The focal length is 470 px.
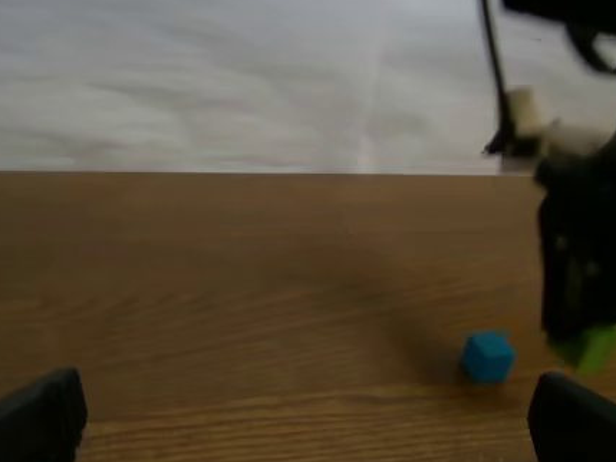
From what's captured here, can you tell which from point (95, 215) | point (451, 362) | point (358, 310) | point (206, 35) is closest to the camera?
point (451, 362)

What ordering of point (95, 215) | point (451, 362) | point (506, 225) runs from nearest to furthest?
1. point (451, 362)
2. point (95, 215)
3. point (506, 225)

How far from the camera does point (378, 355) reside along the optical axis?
36.4cm

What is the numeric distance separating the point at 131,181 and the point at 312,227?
242 millimetres

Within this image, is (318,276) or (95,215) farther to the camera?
(95,215)

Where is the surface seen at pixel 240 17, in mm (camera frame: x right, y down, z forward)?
(-80, -252, 547)

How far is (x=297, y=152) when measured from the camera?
65.2cm

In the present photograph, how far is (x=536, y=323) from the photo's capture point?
42.2cm

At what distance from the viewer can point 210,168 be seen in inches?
25.07

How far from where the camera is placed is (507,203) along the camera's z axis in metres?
0.660

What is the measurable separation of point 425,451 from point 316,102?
0.455 meters

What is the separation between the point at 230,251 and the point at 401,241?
193 mm

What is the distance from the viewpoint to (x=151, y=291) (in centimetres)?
39.9

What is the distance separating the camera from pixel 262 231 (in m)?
0.512

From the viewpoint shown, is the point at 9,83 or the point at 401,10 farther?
the point at 401,10

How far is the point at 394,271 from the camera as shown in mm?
471

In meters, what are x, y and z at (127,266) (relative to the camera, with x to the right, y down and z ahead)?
(-0.168, 0.033, 0.429)

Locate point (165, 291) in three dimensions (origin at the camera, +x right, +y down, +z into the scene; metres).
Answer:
(-0.123, 0.053, 0.402)

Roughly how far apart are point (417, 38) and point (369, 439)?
504 mm

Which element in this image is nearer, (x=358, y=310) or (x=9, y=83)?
(x=358, y=310)

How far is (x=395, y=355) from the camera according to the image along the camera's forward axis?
367 millimetres

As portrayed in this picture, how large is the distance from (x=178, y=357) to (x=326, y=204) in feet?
1.001

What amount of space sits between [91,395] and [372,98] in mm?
498
